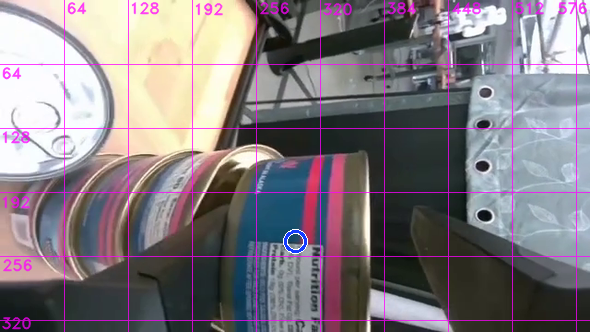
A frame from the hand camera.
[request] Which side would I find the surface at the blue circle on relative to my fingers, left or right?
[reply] left
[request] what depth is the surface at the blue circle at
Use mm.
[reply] 81 mm
